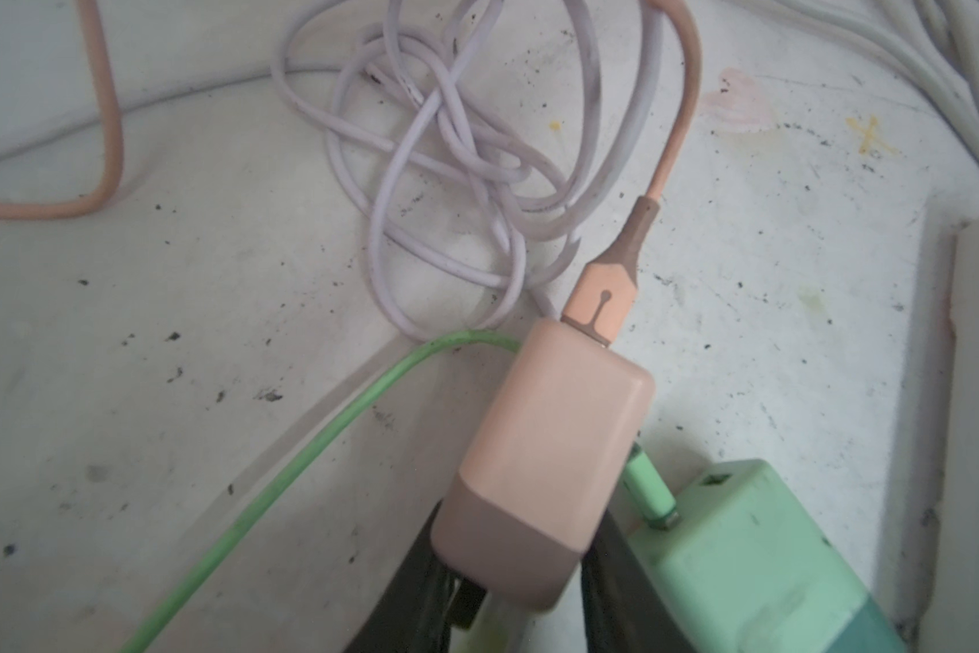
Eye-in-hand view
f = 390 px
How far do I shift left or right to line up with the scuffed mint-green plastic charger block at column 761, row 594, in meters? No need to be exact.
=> right: 0.05
